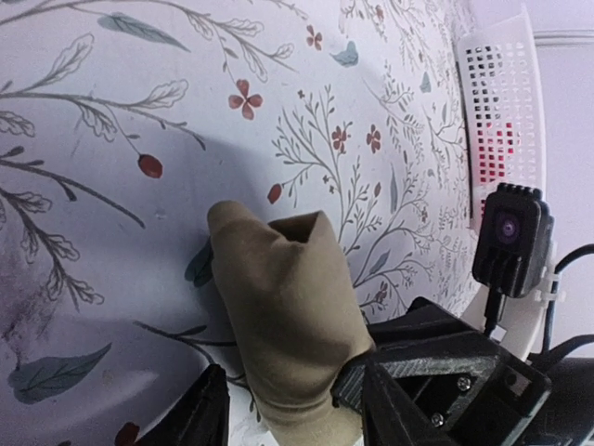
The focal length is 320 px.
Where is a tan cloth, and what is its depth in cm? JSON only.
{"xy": [281, 271], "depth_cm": 7.4}
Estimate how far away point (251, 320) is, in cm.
7.9
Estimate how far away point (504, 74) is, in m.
0.287
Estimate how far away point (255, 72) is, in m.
0.106
